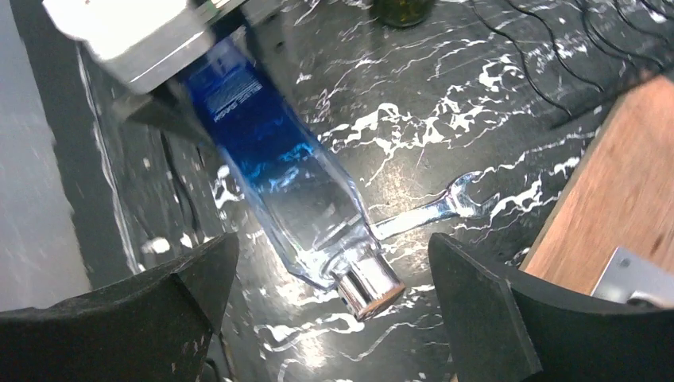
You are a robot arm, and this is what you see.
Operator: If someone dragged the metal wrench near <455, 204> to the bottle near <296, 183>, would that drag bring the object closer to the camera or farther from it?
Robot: Closer.
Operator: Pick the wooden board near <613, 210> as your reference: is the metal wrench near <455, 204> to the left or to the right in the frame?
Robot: Left.
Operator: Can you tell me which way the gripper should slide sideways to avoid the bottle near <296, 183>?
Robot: Right.
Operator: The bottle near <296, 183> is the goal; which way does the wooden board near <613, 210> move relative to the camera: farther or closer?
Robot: Closer.
